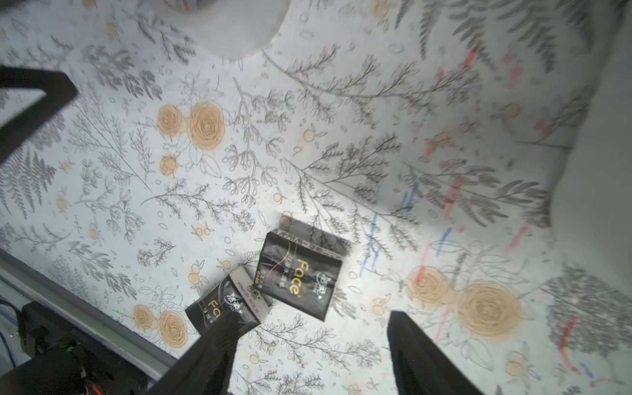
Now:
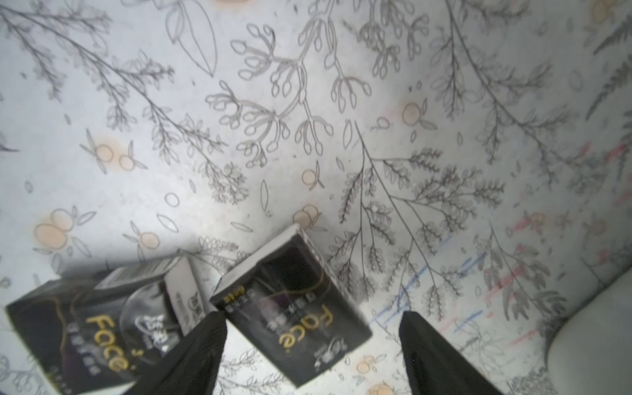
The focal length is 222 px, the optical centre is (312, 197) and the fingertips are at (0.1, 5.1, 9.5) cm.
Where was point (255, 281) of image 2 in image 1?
[261, 265]
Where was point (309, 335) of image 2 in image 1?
[303, 281]
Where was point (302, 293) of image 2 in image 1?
[285, 258]
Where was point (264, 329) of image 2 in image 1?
[279, 288]
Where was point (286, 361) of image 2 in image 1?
[303, 303]
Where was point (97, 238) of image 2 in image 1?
[208, 272]
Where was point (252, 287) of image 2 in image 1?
[261, 268]
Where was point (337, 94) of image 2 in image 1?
[269, 151]
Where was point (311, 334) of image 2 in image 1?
[303, 280]
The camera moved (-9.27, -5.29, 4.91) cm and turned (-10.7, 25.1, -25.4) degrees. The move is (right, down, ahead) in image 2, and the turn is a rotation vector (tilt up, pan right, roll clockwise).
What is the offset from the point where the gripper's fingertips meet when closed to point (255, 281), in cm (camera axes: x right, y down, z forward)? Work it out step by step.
Same point in image 1: (261, 265)
Lens distortion: small
Without the rotation = (261, 265) rotated by (10.7, -25.1, 25.4) degrees = (123, 175)
Disparity in x = 123 − 255 = -132 px
Pixels from centre = 123 − 312 = -189 px
Depth = (focal length × move right − pixels from centre × move ahead) / disparity = (222 × (-9.27) − (-189) × 4.91) / (-132) = (-2057.94 − (-927.99)) / (-132) = -1129.95 / (-132) = 8.6 cm
Right of the camera = (x − centre x) × depth / focal length = (255 − 312) × 8.6 / 222 = -2.2 cm
Down from the camera = (y − centre y) × depth / focal length = (281 − 197) × 8.6 / 222 = 3.3 cm
Offset = (right, down, depth) − fingertips = (-2.2, 3.3, 8.6) − (0.1, 5.1, 9.5) = (-2.3, -1.8, -0.9) cm
If I closed now, would that point be between the fingertips? no
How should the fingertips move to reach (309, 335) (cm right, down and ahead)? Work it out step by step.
Same point in image 1: (303, 281)
Lens distortion: small
Without the rotation = (303, 281) rotated by (10.7, -25.1, 25.4) degrees = (171, 210)
Disparity in x = 171 − 309 = -138 px
Pixels from centre = 171 − 312 = -141 px
Depth = (focal length × move right − pixels from centre × move ahead) / disparity = (222 × (-9.27) − (-141) × 4.91) / (-138) = (-2057.94 − (-692.31)) / (-138) = -1365.63 / (-138) = 9.9 cm
Right of the camera ≈ -0.1 cm
Down from the camera ≈ 5.8 cm
Offset = (right, down, depth) − fingertips = (-0.1, 5.8, 9.9) − (0.1, 5.1, 9.5) = (-0.2, 0.7, 0.4) cm
If I closed now, would that point be between the fingertips? yes
